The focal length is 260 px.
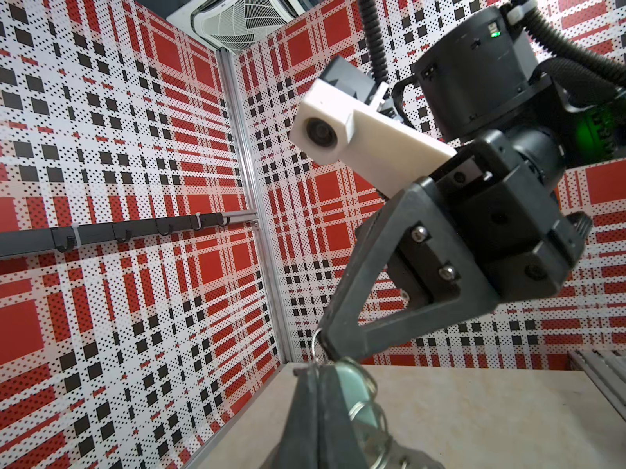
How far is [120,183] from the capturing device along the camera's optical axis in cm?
51.8

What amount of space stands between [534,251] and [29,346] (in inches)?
23.40

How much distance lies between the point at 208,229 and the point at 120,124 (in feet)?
0.909

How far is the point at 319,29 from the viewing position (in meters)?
0.713

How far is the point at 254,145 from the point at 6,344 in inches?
26.25

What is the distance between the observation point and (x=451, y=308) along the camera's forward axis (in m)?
0.119

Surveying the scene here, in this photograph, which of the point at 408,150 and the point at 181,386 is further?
the point at 181,386

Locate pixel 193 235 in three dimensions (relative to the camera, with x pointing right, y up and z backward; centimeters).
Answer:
(-29.3, -0.2, -65.3)

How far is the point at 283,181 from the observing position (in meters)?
0.823

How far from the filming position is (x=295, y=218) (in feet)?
2.691

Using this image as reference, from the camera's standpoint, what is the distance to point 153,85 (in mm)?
610

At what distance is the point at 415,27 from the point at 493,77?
1.993 feet

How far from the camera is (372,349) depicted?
110 millimetres

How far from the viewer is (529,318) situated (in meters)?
0.601

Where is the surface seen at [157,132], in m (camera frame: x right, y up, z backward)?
(-0.351, 0.217, -0.603)

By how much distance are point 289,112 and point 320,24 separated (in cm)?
22.6

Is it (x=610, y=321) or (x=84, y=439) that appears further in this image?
(x=610, y=321)

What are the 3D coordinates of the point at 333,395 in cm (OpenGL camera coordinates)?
(0.6, -4.4, -7.7)

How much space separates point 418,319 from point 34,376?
21.78 inches

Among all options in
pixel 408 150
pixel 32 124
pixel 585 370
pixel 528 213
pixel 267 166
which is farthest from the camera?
pixel 267 166

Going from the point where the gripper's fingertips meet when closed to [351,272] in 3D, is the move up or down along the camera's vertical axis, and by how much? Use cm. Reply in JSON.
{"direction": "up", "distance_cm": 3.4}

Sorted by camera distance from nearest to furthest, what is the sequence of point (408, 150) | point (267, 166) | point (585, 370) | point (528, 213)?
point (528, 213) < point (408, 150) < point (585, 370) < point (267, 166)

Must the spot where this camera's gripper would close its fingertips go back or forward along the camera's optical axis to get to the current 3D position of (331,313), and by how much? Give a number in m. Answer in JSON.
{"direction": "forward", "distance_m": 0.017}

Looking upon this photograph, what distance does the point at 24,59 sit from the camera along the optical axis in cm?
41.5

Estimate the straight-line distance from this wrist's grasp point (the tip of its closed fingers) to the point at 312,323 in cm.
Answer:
78.1

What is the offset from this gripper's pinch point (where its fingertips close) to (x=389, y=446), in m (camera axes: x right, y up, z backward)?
(0.028, -0.025, -0.005)

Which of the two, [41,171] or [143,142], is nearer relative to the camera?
[41,171]
